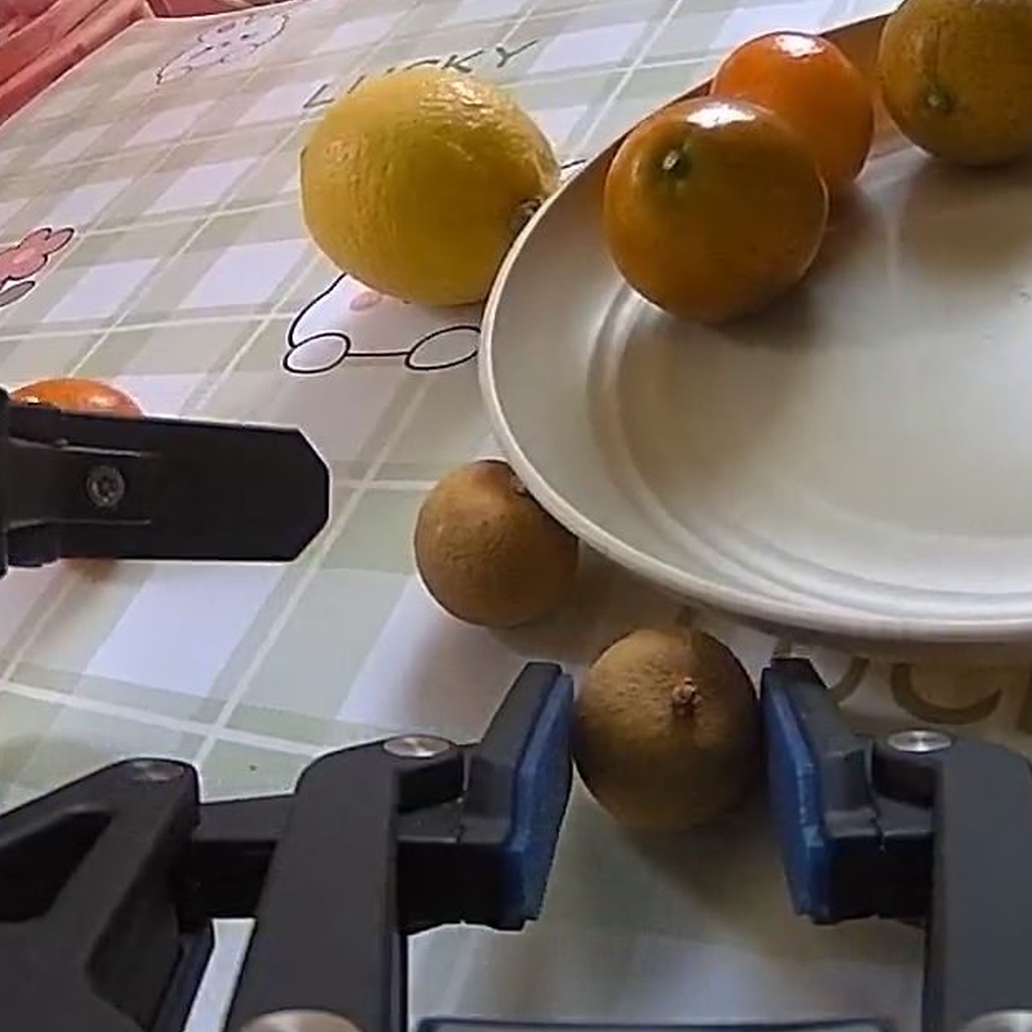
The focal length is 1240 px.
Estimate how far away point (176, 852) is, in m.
0.081
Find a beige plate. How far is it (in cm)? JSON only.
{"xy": [1026, 428], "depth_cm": 19.9}
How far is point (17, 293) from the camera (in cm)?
38.4
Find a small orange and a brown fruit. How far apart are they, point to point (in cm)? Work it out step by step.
Small orange: at (715, 206), depth ≈ 21.8 cm
Brown fruit: at (669, 746), depth ≈ 12.4 cm
Gap in the image plane ≈ 7.0 cm
Depth gap = 21.8 − 12.4 = 9.4 cm
Distance = √(gap in the image plane² + depth gap²) = √(7.0² + 9.4²) = 11.7 cm
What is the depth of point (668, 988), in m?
0.139
